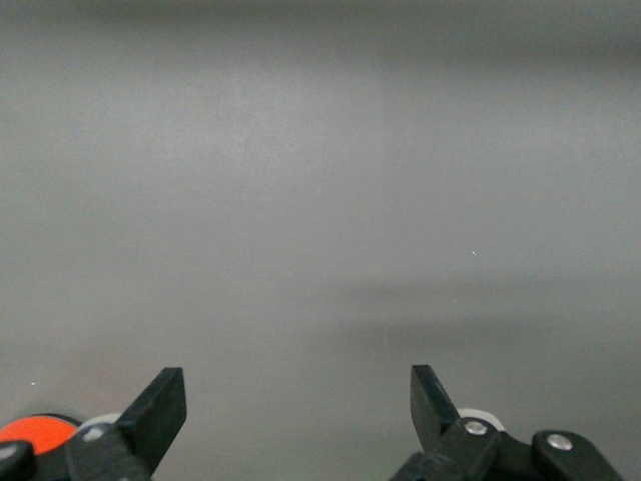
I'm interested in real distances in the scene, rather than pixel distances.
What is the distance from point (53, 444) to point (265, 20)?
2.274ft

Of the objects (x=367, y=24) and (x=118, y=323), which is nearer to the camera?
(x=367, y=24)

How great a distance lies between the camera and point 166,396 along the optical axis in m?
0.136

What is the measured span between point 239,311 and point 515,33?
0.573 m

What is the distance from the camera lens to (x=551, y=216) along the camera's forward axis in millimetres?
581

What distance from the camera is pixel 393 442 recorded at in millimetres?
633

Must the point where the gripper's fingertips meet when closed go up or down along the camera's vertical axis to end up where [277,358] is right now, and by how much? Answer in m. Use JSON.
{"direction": "down", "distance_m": 0.118}

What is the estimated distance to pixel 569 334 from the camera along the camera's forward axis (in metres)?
0.606

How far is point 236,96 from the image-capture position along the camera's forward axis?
1.839 feet

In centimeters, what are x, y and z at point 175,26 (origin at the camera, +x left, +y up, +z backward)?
(21.0, 31.0, -54.7)

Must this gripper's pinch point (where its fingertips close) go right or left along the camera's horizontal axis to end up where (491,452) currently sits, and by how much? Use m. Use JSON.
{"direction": "right", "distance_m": 0.052}

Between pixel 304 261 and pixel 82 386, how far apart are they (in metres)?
0.417

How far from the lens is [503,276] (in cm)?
59.4

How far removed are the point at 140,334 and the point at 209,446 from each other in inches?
8.61

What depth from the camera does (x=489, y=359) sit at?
0.612 meters

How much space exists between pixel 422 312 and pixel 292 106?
36.5 centimetres

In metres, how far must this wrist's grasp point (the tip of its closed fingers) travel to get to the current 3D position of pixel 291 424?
0.522

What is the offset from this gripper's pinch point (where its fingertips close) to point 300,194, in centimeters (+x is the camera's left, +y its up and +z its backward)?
(2.3, 13.7, -41.5)

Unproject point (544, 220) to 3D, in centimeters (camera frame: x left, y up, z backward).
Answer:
(-33.3, 3.6, -58.2)

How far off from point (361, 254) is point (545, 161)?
30.5 cm

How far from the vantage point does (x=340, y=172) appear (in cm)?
57.5

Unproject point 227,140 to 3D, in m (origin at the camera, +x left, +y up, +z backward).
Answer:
(0.141, 0.153, -0.569)

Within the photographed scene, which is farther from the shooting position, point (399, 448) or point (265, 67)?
point (399, 448)

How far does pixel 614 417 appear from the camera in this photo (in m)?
0.625
